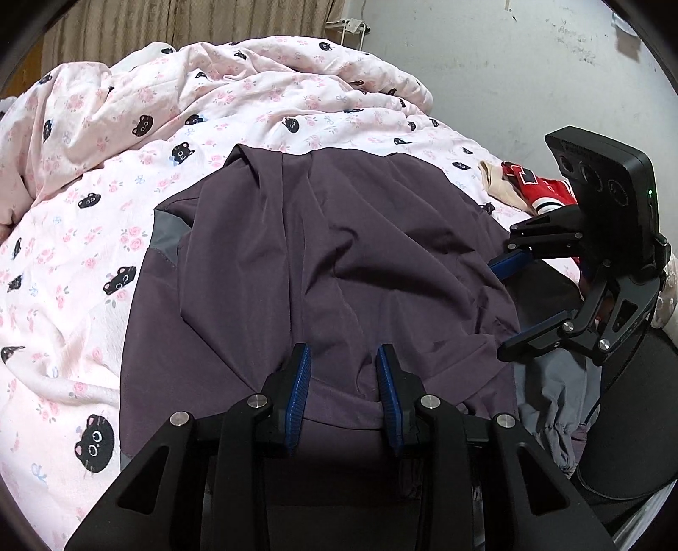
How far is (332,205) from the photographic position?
5.01 inches

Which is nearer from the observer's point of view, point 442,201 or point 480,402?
point 480,402

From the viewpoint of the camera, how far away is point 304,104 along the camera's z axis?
32.6cm

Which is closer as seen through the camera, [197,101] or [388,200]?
[388,200]

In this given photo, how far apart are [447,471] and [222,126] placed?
0.38 metres

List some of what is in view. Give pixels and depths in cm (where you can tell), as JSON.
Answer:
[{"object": "bed", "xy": [64, 263]}, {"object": "purple garment", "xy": [322, 254], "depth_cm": 11.8}]

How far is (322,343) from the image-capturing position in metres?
0.11

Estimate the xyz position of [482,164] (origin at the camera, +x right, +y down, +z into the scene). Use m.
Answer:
(0.243, -0.207, 0.360)

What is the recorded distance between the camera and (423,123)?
50.1 centimetres

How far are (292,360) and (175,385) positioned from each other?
51mm

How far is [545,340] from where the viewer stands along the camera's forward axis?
11.6 centimetres

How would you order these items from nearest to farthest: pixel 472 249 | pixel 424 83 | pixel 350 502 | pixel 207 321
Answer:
pixel 350 502 < pixel 207 321 < pixel 472 249 < pixel 424 83

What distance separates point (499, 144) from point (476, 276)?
1331 mm

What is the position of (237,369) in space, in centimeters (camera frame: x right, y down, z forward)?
(-4.1, 3.3, 9.5)

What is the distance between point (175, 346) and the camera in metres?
0.09

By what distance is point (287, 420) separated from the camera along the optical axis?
0.07 metres

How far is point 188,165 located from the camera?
9.00 inches

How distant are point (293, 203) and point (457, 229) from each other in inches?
4.58
